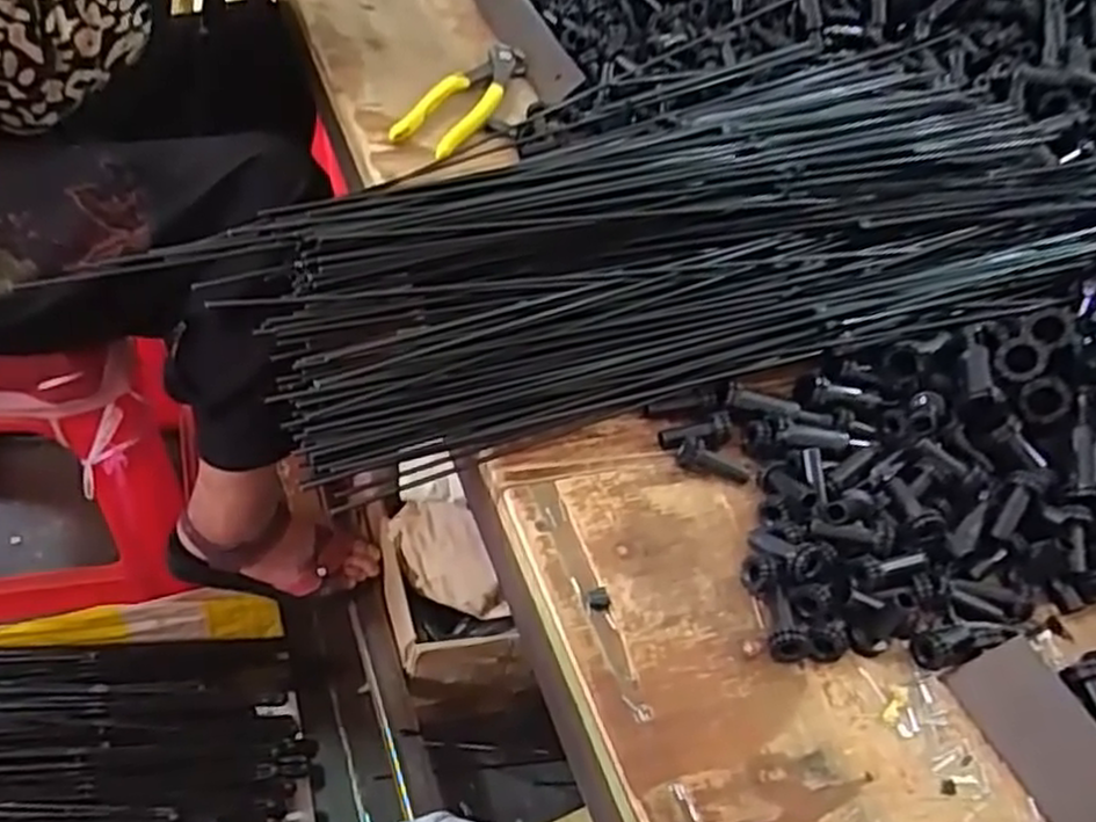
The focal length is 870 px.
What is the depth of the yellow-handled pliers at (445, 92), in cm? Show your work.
Edges: (397, 147), (501, 45)
Actual size across the line of sight: about 11.0 cm
Apparent size = sqrt((501 - 397)^2 + (147 - 45)^2) = 146 px
Distance from the camera = focal length * actual size / apparent size = 870 * 11.0 / 146 = 65.5 cm
